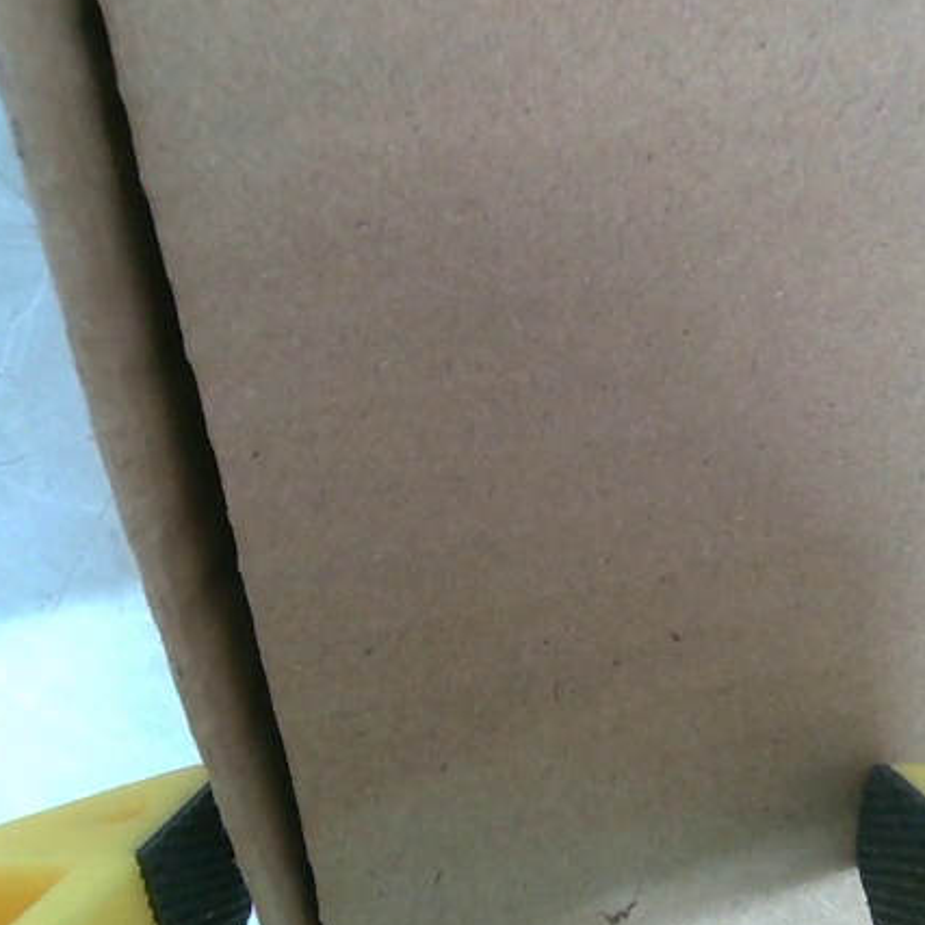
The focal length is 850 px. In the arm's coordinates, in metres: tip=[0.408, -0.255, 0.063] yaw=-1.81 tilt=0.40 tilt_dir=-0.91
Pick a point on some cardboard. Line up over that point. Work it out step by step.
Cardboard: pixel (722, 367)
Where the gripper would land: (556, 809)
Gap right in the image ≈ 0.010 m
Gap up in the image ≈ 0.048 m
Image right, in the arm's axes = (cos(yaw), sin(yaw)) = (cos(-1.81), sin(-1.81)) = (-0.237, -0.972)
Image up, in the arm's axes = (-sin(yaw), cos(yaw)) = (0.972, -0.237)
Move = gap right × image right + gap up × image up = 0.010 × (-0.237, -0.972) + 0.048 × (0.972, -0.237) = (0.044, -0.021) m
Target = tip + move = (0.408, -0.255) + (0.044, -0.021) = (0.452, -0.276) m
Distance to move = √(0.044² + (-0.021)²) = 0.049 m
Lined up before the move (within 0.02 m)? 0.049 ≥ 0.02, so no
